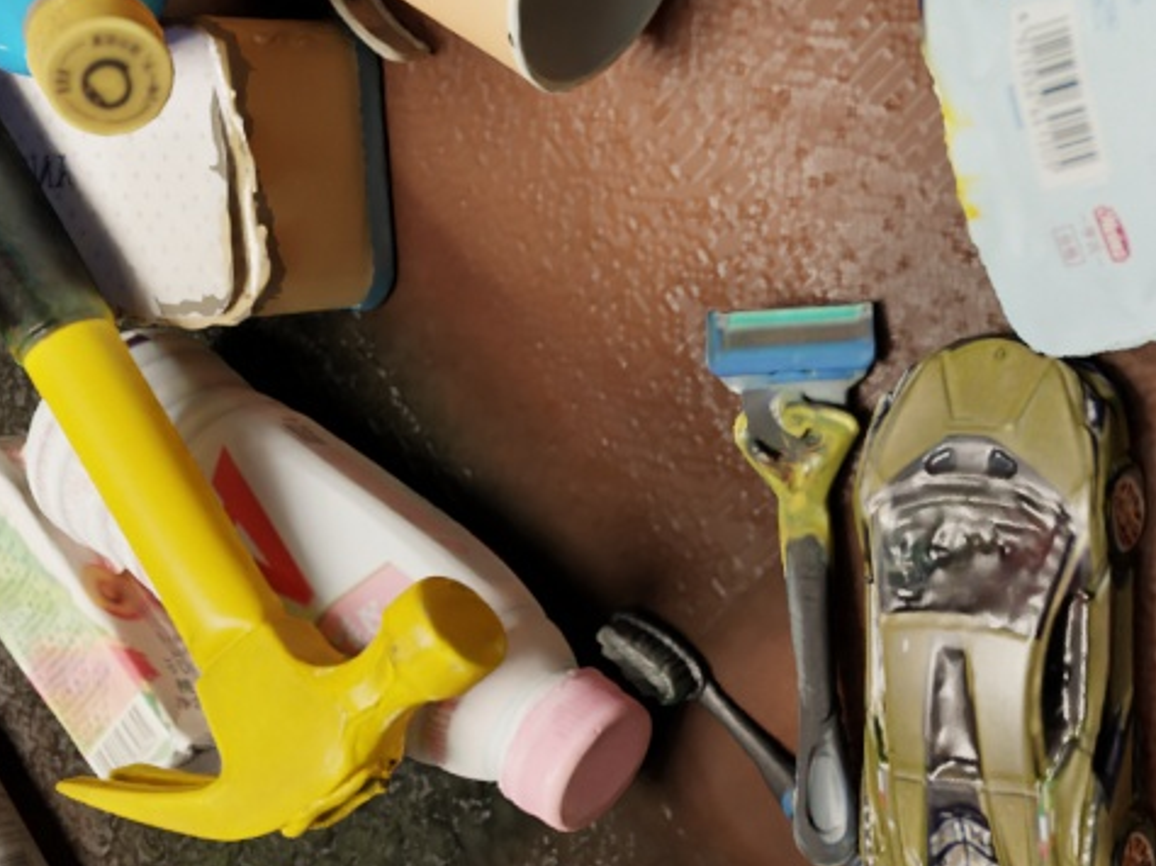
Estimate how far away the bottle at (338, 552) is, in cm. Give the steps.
Edges: (47, 402), (617, 799)
Actual size ≈ 19.3 cm
Size in the image = √((617 - 47)² + (799 - 402)²) = 695 px
Focal length ≈ 2230 px
Distance = focal length × actual size / size in the image = 2230 × 19.3 / 695 = 61.9 cm
